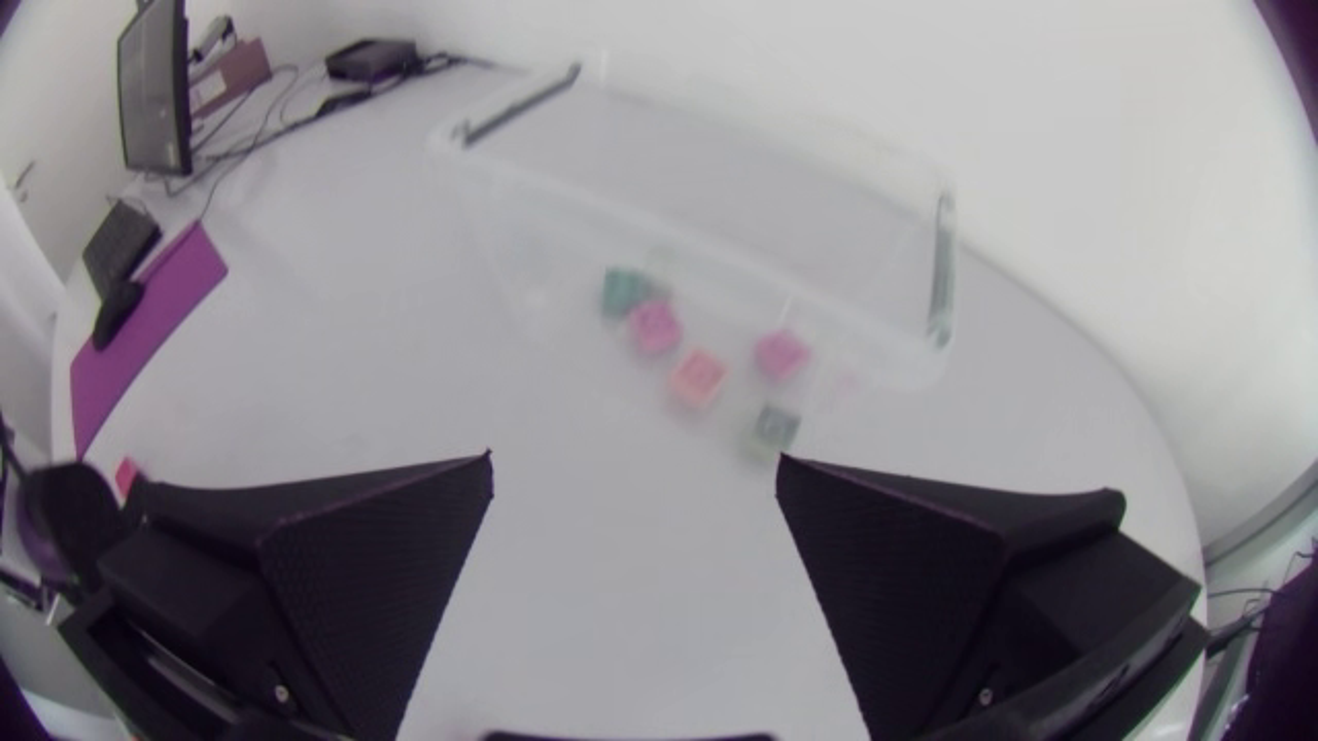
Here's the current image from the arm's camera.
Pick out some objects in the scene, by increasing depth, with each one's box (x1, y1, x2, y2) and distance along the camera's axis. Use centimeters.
- pink cube: [754, 329, 809, 383]; 21.0 cm
- green cube: [601, 268, 651, 319]; 23.9 cm
- pink cube: [628, 301, 682, 354]; 25.3 cm
- pink cube: [669, 348, 727, 410]; 27.4 cm
- green cube: [745, 403, 801, 459]; 28.7 cm
- clear plastic container: [428, 66, 956, 438]; 35.5 cm

